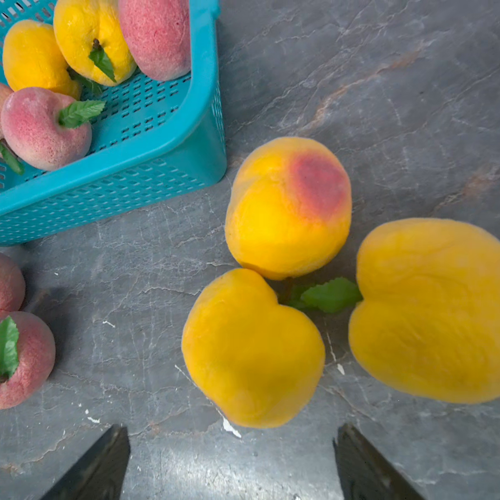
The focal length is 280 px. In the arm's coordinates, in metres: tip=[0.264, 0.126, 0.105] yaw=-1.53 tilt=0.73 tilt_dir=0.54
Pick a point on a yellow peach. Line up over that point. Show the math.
Yellow peach: pixel (250, 346)
Where the gripper would land: (269, 378)
Error right in the image ≈ -0.010 m
Error up in the image ≈ 0.012 m
Image right, in the arm's axes = (cos(yaw), sin(yaw)) = (cos(-1.53), sin(-1.53)) = (0.041, -0.999)
Image up, in the arm's axes = (-sin(yaw), cos(yaw)) = (0.999, 0.041)
Move = error right * image right + error up * image up = -0.010 * (0.041, -0.999) + 0.012 * (0.999, 0.041) = (0.012, 0.010) m
Target = tip + move = (0.264, 0.126) + (0.012, 0.010) = (0.276, 0.136) m
Length of the move = sqrt(0.012^2 + 0.010^2) = 0.016 m
Already lined up (within 0.02 m)? 0.016 < 0.02, so yes
